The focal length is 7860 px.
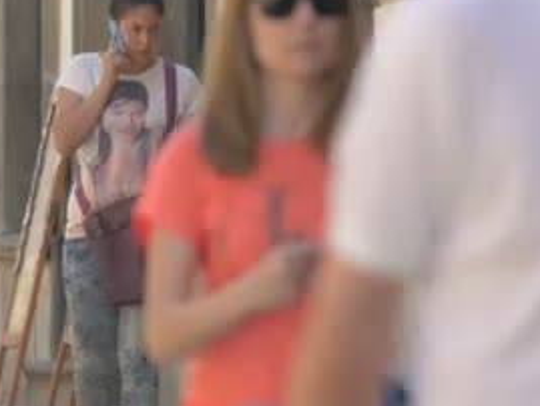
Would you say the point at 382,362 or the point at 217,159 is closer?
the point at 382,362

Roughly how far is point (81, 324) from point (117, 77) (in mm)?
756

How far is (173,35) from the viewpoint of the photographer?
131 feet

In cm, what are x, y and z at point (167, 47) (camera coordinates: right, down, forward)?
(-52, -78, 3956)

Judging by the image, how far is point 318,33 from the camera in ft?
36.5

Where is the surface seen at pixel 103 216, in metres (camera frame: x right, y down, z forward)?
(-0.49, 0.04, 23.14)

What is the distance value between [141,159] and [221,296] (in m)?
12.9

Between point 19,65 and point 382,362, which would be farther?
point 19,65

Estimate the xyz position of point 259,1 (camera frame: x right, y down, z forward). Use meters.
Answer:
(-0.01, -0.29, 11.20)

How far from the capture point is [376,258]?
24.0 ft

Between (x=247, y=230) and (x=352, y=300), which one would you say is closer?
(x=352, y=300)

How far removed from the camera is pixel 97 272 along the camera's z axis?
2332cm

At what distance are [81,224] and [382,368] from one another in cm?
1591

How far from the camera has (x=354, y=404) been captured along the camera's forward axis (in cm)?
737

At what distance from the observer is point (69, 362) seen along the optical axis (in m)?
39.9

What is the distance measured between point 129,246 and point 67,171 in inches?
156

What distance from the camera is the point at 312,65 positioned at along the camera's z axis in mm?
11179

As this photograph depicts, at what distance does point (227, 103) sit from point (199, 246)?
0.27 metres

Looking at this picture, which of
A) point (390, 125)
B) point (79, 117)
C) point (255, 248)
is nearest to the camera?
point (390, 125)

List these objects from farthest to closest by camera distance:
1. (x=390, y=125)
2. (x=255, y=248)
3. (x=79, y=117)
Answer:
1. (x=79, y=117)
2. (x=255, y=248)
3. (x=390, y=125)

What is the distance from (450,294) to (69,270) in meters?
16.2

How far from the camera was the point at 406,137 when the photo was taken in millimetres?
7195

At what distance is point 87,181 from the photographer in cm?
2339
